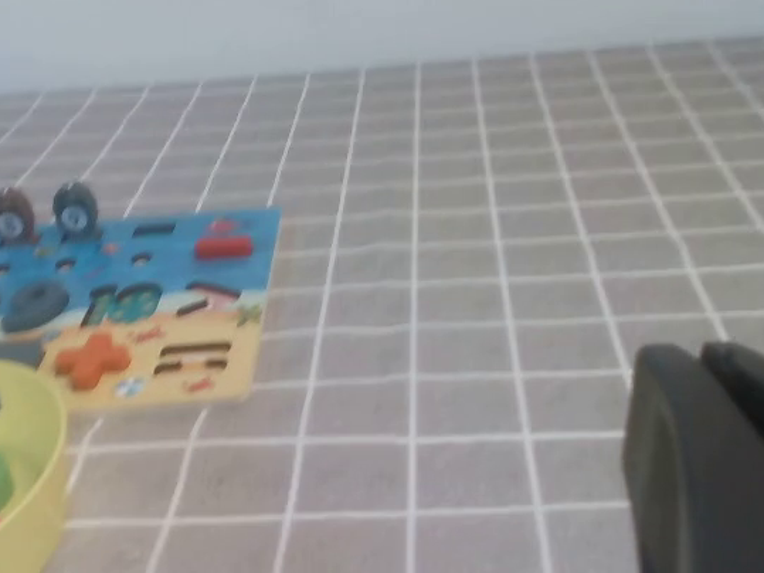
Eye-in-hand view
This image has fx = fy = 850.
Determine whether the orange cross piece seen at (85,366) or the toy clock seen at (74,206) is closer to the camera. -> The orange cross piece is closer.
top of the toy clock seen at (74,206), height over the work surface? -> It reaches 3.8 centimeters.
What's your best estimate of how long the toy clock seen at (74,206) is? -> I'd guess 3.5 centimeters.
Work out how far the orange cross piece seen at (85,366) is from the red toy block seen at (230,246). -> They're about 11.5 centimeters apart.
